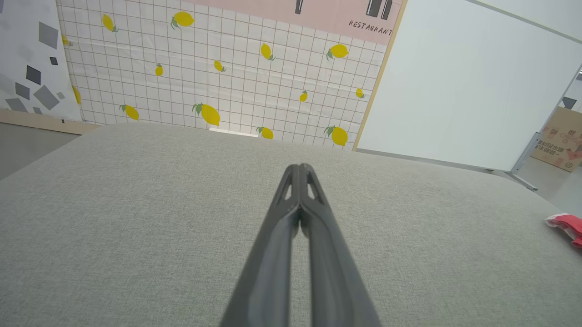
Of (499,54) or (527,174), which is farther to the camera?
(527,174)

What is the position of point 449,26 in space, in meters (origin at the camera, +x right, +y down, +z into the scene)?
(0.718, -0.577, 0.967)

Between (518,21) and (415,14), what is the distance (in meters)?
0.515

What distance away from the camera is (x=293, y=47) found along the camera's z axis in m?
0.839

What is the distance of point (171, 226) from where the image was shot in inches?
9.53

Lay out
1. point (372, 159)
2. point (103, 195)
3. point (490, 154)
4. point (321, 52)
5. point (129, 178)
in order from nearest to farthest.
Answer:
point (103, 195)
point (129, 178)
point (372, 159)
point (321, 52)
point (490, 154)

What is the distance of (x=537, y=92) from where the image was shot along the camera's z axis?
3.701 feet

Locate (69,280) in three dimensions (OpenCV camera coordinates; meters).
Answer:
(-0.190, 0.110, 0.179)

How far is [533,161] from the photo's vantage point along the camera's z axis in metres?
1.893

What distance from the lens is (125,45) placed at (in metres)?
0.808

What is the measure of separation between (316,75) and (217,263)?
0.818 meters

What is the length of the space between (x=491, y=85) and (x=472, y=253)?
4.066 feet

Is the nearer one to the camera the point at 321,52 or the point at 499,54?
the point at 321,52

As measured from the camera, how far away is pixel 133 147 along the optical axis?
0.370m

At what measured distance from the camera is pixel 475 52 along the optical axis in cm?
102.3

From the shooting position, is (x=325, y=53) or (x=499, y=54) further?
(x=499, y=54)

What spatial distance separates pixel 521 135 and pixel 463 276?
1550 mm

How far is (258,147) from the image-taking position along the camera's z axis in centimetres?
43.9

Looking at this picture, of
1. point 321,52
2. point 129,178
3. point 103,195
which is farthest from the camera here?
point 321,52

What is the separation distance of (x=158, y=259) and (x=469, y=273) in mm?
354

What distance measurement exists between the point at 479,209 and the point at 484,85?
1077mm

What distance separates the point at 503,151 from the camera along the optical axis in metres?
1.298

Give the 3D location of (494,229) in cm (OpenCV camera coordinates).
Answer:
(32.8, 12.1, 34.0)
